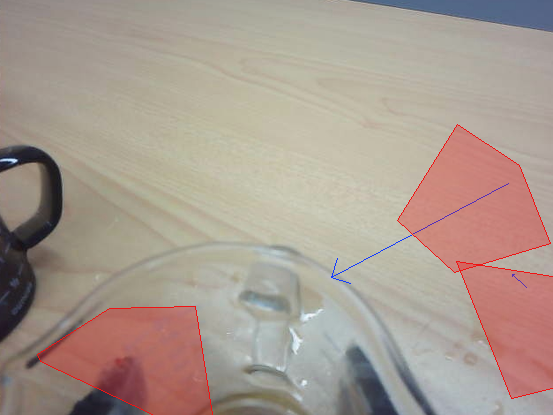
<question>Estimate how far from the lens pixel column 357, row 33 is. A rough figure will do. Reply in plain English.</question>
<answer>It's about 0.35 m away.</answer>
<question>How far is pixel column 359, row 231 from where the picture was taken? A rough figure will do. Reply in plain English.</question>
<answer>Depth: 0.17 m.</answer>
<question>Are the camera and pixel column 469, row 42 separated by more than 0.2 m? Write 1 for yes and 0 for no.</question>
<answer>1</answer>
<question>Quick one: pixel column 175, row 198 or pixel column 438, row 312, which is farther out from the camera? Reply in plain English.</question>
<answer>I'd go with pixel column 175, row 198.</answer>
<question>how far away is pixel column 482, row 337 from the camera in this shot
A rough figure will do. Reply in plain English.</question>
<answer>Roughly 0.13 m.</answer>
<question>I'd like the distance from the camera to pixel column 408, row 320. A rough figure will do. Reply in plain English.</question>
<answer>The depth is 0.14 m.</answer>
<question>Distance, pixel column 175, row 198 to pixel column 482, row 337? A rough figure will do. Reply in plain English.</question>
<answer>Straight line: 0.14 m.</answer>
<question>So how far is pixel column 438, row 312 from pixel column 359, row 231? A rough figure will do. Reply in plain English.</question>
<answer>approx 0.05 m</answer>
